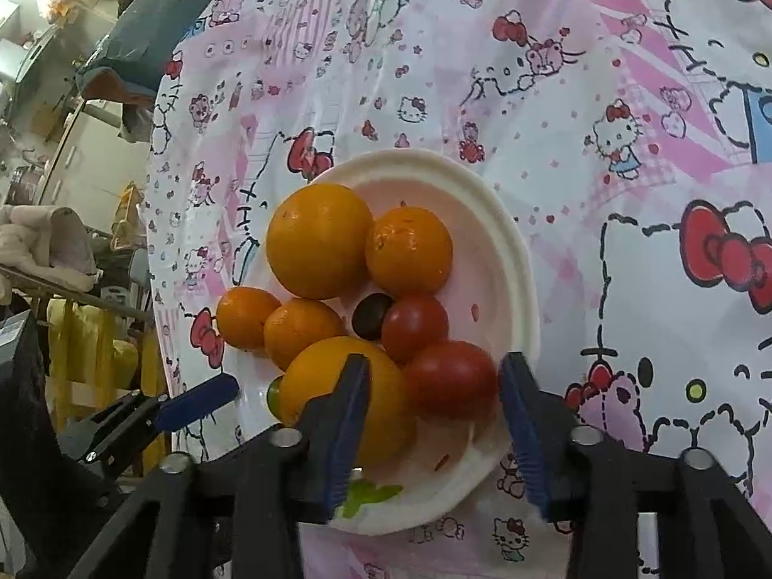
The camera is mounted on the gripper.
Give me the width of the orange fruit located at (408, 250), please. 0.040 m
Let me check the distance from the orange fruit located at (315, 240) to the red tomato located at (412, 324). 0.063 m
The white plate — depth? 0.170 m
